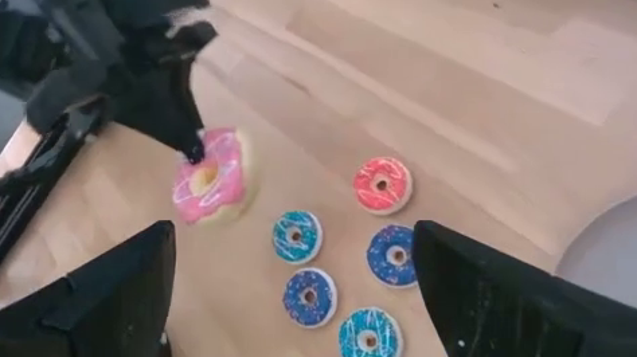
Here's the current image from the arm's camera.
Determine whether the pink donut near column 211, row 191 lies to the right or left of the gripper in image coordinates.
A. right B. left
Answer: B.
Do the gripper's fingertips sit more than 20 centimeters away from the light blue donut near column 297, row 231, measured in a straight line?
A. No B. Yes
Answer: B.
